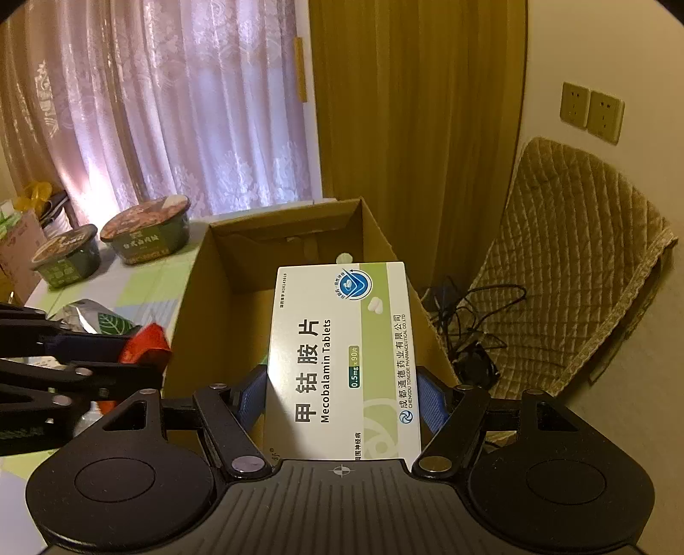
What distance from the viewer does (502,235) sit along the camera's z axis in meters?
0.699

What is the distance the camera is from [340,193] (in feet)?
2.310

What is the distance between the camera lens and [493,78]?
543mm

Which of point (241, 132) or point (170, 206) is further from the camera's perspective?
point (241, 132)

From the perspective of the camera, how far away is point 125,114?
1.065m

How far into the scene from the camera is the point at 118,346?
14.9 cm

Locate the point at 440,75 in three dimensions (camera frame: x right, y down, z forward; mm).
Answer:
(211, -467, 540)

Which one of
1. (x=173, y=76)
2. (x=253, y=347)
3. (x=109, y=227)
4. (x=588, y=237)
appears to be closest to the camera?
(x=253, y=347)

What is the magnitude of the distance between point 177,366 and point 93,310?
0.304 m

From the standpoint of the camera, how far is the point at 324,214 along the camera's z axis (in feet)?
1.350

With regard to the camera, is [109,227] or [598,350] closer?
[598,350]

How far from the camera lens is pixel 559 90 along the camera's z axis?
45.2 centimetres

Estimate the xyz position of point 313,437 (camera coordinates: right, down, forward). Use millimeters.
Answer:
(-11, 56, 118)

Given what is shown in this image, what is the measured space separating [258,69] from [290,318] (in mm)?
1421

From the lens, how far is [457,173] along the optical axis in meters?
0.707

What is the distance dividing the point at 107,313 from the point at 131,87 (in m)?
1.287

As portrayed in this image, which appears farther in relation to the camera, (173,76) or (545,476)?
(173,76)

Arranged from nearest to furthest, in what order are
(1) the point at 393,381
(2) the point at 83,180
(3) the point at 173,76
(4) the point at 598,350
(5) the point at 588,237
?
(1) the point at 393,381 < (5) the point at 588,237 < (4) the point at 598,350 < (3) the point at 173,76 < (2) the point at 83,180

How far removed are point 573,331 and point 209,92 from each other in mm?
1564

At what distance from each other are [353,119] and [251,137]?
0.929 m

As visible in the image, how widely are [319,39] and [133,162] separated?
4.066 feet

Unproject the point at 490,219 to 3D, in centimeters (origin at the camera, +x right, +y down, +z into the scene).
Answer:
(42.0, -21.2, 81.0)

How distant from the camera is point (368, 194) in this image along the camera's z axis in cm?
71.6
